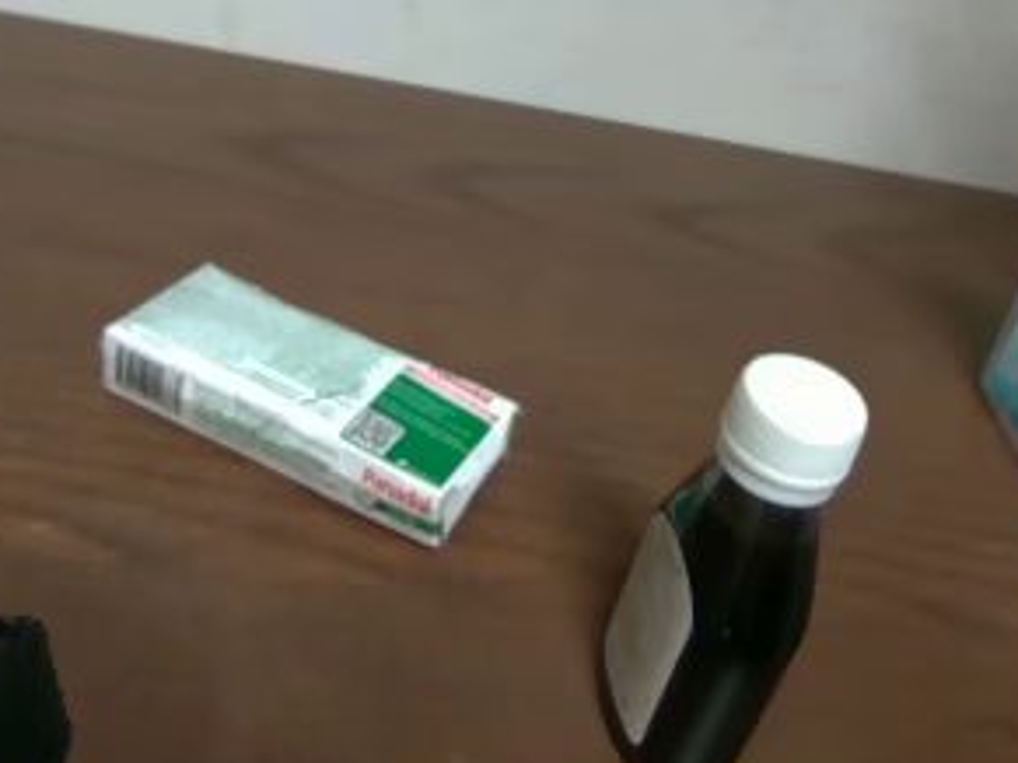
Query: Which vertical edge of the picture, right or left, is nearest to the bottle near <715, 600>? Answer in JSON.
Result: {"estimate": "right"}
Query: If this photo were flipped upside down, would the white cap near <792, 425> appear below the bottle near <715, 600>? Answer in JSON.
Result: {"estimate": "yes"}
